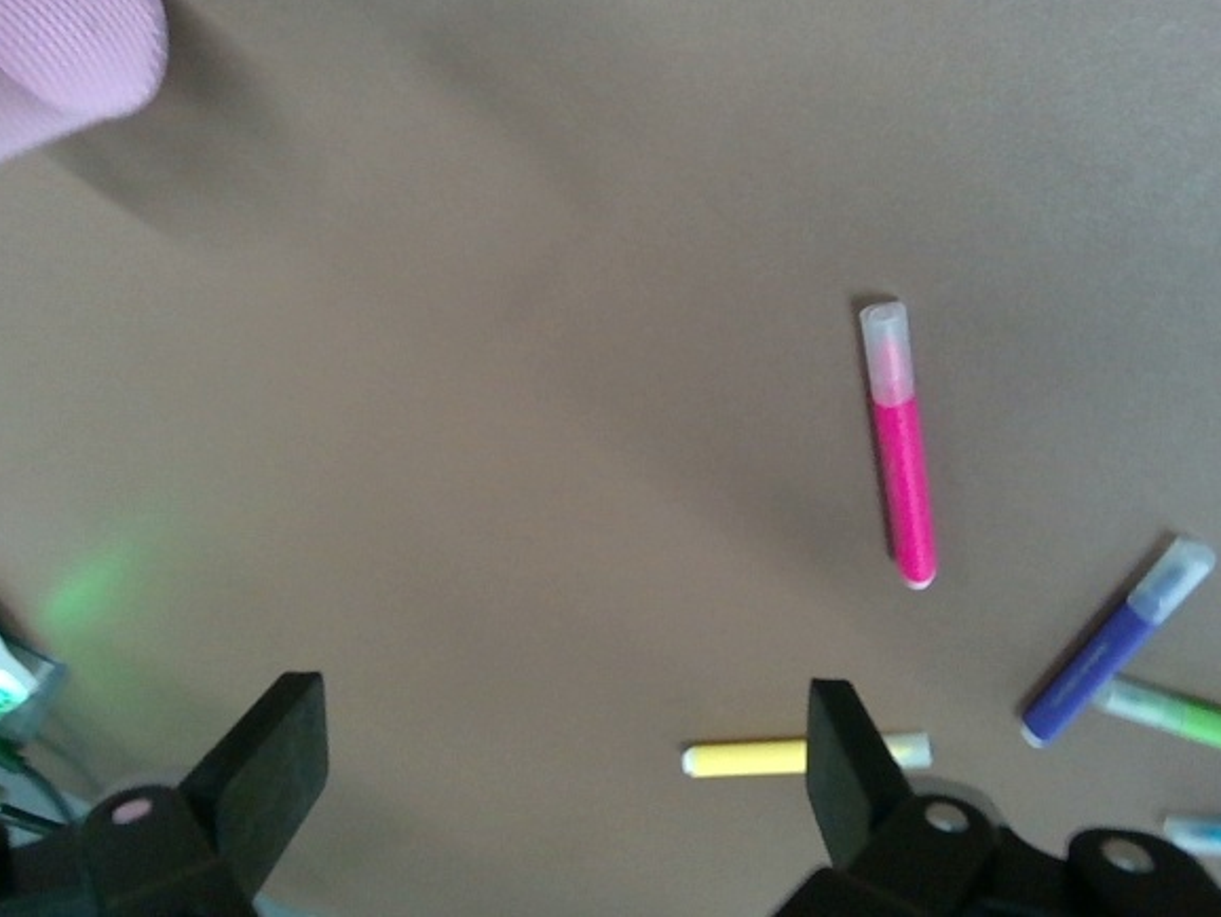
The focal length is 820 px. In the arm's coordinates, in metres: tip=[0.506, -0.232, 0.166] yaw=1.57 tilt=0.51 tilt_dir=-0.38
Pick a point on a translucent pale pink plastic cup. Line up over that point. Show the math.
Translucent pale pink plastic cup: at (32, 30)
Going straight down, the gripper lands at: (682, 340)
Gap right in the image ≈ -0.182 m
Gap up in the image ≈ 0.114 m
Image right, in the arm's axes = (cos(yaw), sin(yaw)) = (cos(1.57), sin(1.57)) = (0.001, 1.000)
Image up, in the arm's axes = (-sin(yaw), cos(yaw)) = (-1.000, 0.001)
Move = gap right × image right + gap up × image up = -0.182 × (0.001, 1.000) + 0.114 × (-1.000, 0.001) = (-0.114, -0.182) m
Target = tip + move = (0.506, -0.232) + (-0.114, -0.182) = (0.392, -0.414) m
Distance to move = √((-0.114)² + (-0.182)²) = 0.215 m
Lined up to begin with (within 0.02 m)? 0.215 ≥ 0.02, so no
